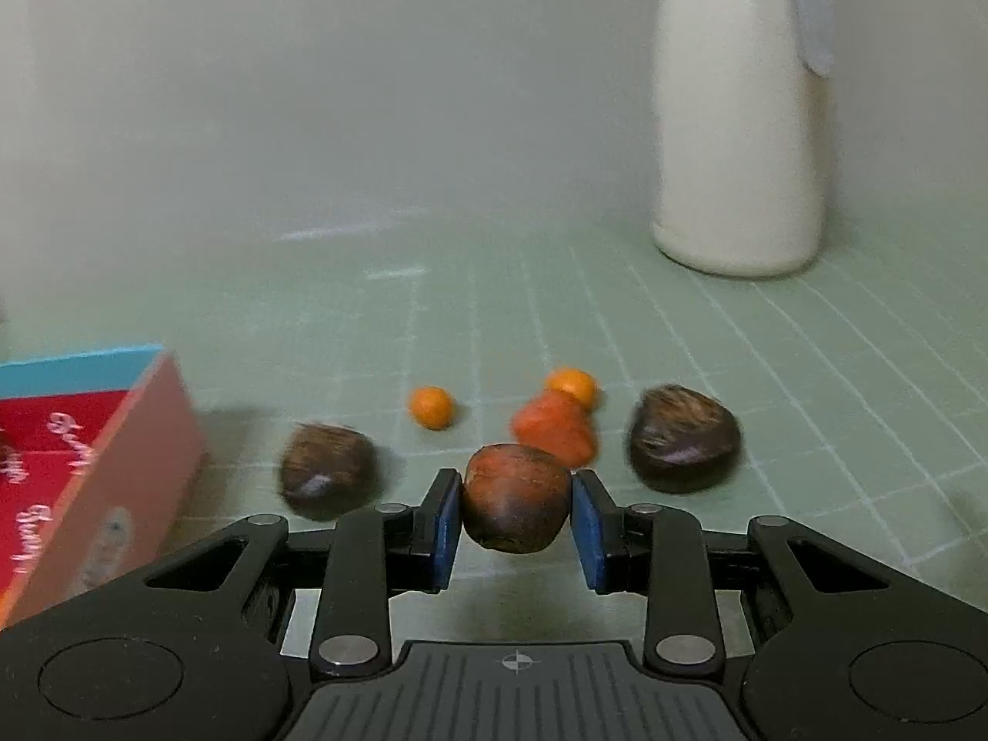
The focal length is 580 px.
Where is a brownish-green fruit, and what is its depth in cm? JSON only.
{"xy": [515, 488], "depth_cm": 13.2}
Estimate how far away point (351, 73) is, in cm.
40.2
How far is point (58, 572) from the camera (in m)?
0.120
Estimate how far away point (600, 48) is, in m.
0.405
